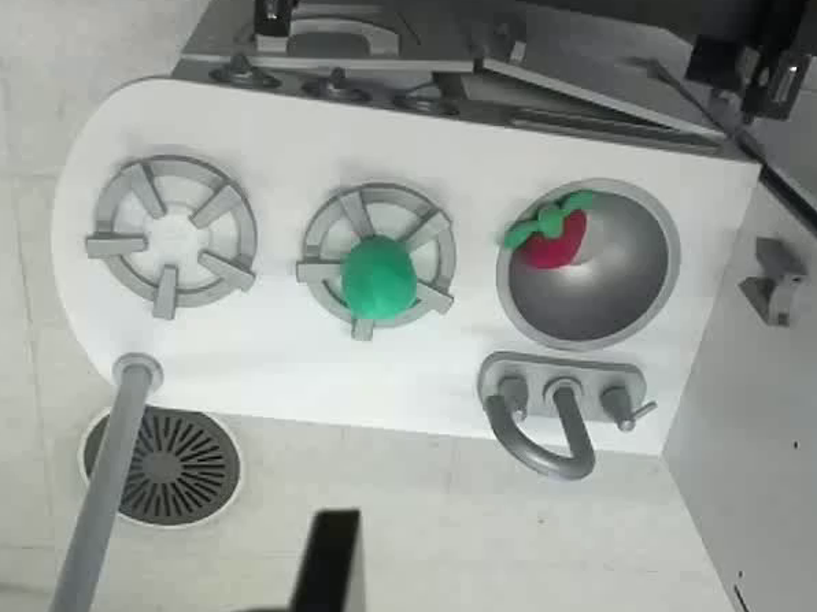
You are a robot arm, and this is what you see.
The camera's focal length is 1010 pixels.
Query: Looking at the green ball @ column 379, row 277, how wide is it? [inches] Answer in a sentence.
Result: In reality, the green ball @ column 379, row 277 is 2.4in wide.
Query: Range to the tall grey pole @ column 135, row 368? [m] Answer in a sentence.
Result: The distance between the lens and the tall grey pole @ column 135, row 368 is 0.926m.
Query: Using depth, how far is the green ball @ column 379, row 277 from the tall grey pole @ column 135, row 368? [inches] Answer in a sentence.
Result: A straight line from the green ball @ column 379, row 277 to the tall grey pole @ column 135, row 368 would be 10.4in long.
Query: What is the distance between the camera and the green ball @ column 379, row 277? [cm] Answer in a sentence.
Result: Measured from the camera, the green ball @ column 379, row 277 is 82.0cm away.
